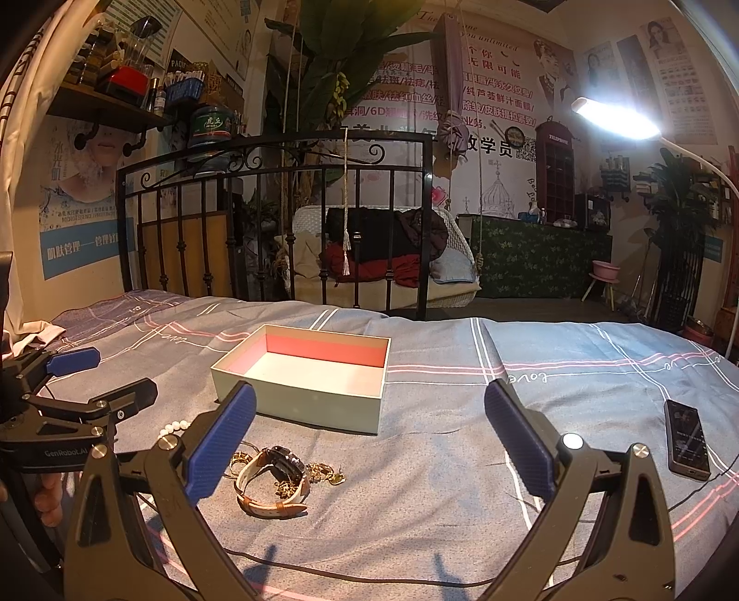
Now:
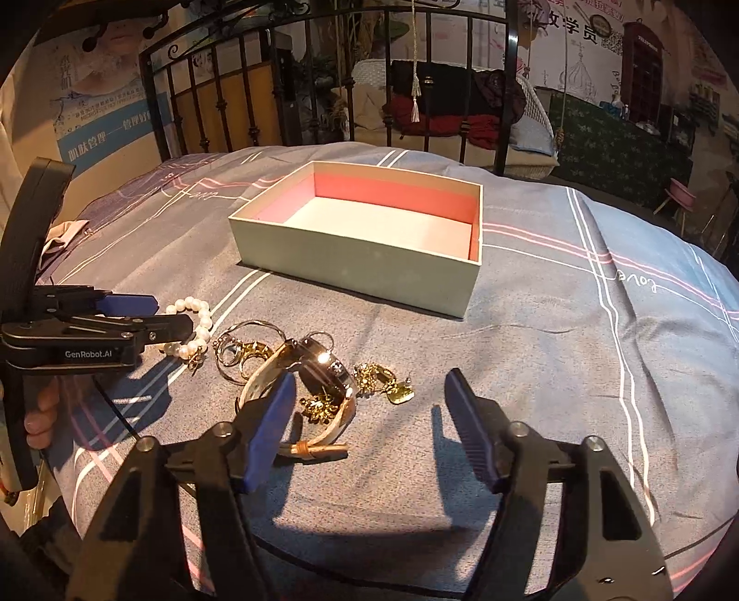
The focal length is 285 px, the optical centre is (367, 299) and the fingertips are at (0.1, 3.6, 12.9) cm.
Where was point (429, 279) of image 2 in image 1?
[350, 411]
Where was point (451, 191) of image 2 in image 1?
[368, 345]
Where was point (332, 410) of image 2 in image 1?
[294, 489]
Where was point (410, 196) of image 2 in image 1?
[337, 351]
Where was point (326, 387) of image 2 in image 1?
[290, 475]
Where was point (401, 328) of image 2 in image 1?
[335, 443]
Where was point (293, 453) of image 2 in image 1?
[272, 510]
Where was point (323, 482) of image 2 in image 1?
[294, 528]
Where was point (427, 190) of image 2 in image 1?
[349, 346]
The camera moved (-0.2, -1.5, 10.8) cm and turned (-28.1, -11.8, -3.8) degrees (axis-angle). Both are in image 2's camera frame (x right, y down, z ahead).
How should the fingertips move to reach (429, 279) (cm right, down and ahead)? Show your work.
In image 1: (350, 411)
Lens distortion: too large to triangulate
Estimated depth ≈ 18.2 cm
Right of the camera = (x - centre x) × depth / focal length = (429 - 367) × 18.2 / 285 = 4.0 cm
Down from the camera = (y - centre y) × depth / focal length = (279 - 299) × 18.2 / 285 = -1.3 cm
From the fingertips = (right, down, depth) - fingertips = (4.0, -1.3, 18.2) - (0.1, 3.6, 12.9) = (3.9, -4.9, 5.3) cm
Between the fingers? no
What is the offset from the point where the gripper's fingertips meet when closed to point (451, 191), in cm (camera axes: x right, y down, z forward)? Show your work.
In image 1: (368, 345)
Lens distortion: too large to triangulate
Estimated depth ≈ 27.6 cm
Right of the camera ≈ 8.8 cm
Down from the camera ≈ -11.3 cm
From the fingertips = (right, down, depth) - fingertips = (8.8, -11.3, 27.6) - (0.1, 3.6, 12.9) = (8.7, -14.9, 14.7) cm
Between the fingers? no
